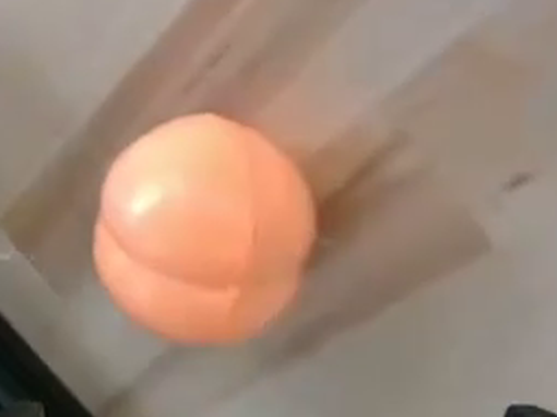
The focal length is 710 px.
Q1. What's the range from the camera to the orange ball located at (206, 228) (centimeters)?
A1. That's 16.6 cm.

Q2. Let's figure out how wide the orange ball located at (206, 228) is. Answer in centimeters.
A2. Best guess: 5.3 cm.

